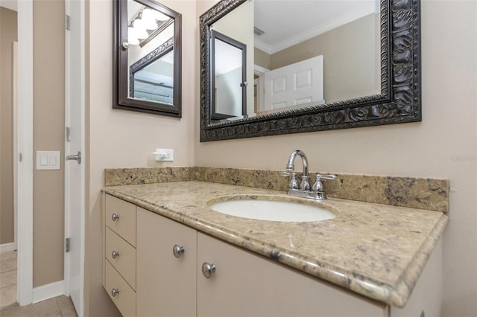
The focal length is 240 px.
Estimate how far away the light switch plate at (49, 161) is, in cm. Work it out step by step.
Edge pixels: (35, 160), (60, 160)
True span ≈ 17.4 cm
Span in pixels = 60 − 35 = 25 px
Distance = focal length × true span ÷ span in pixels = 240 × 17.4 ÷ 25 = 167.0 cm
